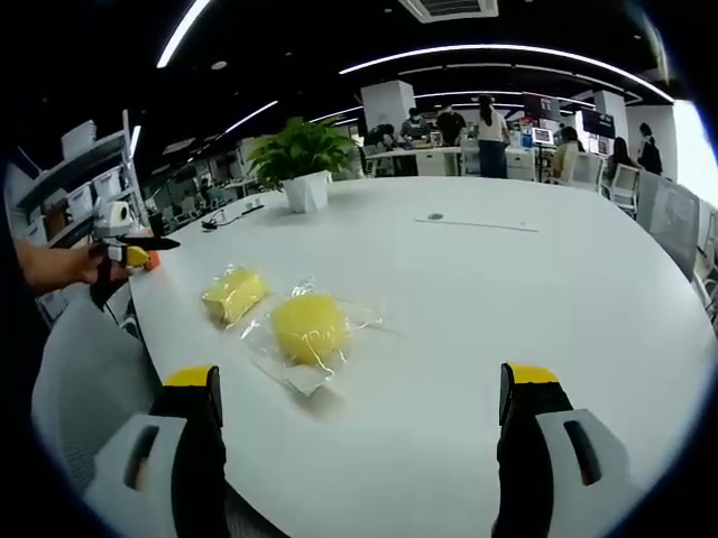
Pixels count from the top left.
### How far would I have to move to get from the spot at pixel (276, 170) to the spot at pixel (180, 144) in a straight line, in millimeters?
6109

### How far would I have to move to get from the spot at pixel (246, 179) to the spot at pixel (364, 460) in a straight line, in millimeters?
6111

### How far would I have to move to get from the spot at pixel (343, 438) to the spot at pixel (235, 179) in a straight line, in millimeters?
6523

